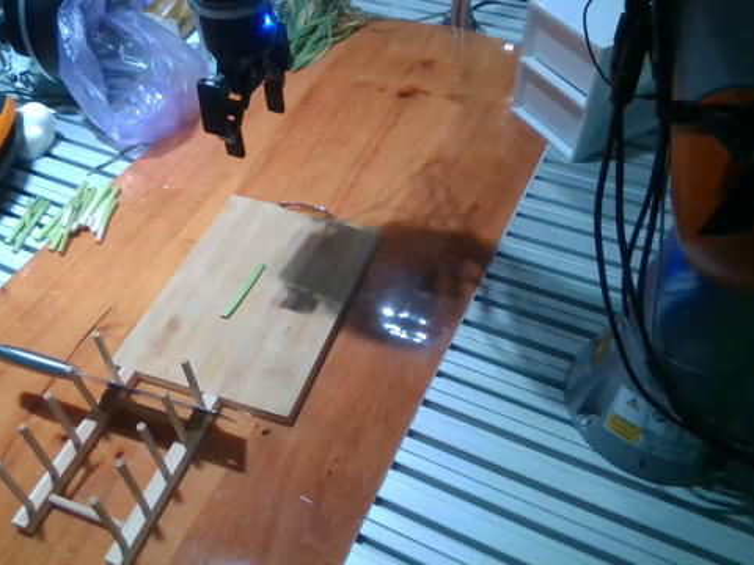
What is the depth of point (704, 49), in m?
0.477
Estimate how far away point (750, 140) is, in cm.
47.2
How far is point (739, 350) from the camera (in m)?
0.648
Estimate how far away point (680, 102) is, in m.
0.500
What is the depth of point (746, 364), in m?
0.650
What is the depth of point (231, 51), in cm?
72.3
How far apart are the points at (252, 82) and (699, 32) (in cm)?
44.2
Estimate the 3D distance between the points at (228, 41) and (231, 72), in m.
0.035
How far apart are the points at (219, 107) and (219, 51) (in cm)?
5.6
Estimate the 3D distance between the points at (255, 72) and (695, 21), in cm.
43.7
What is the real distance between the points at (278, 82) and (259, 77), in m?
0.045
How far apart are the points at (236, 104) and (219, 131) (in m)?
0.035
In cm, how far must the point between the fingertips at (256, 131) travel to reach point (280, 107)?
4.4
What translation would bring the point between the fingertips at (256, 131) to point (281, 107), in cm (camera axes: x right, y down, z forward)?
2.8, -3.1, 1.6
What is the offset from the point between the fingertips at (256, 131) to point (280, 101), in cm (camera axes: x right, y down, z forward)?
2.7, -3.7, 1.0
